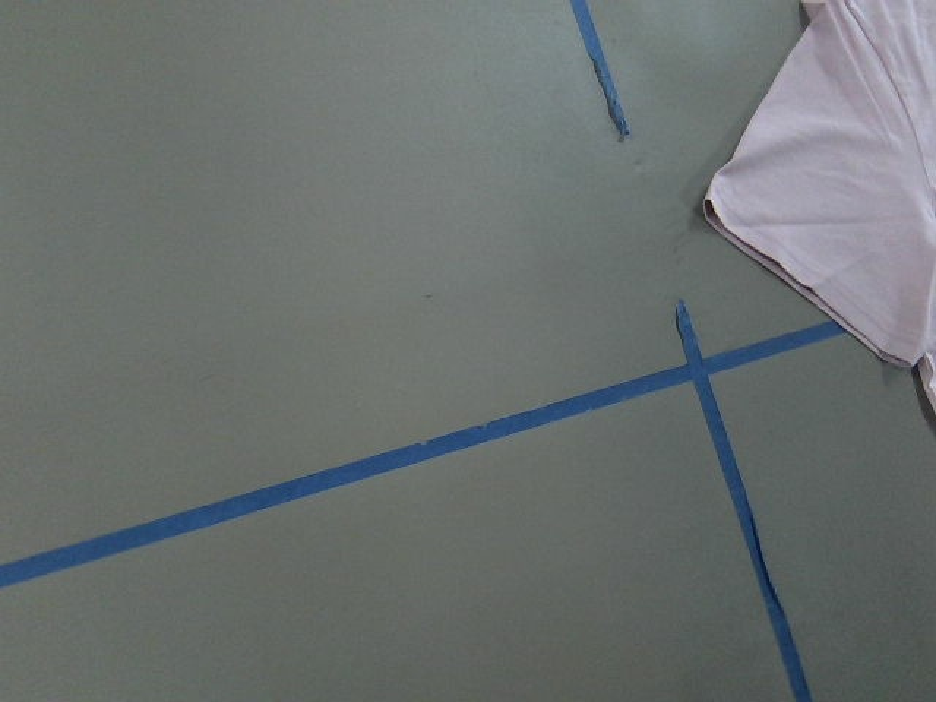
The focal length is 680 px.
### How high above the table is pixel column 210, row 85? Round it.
About 0 cm.

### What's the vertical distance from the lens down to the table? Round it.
About 36 cm.

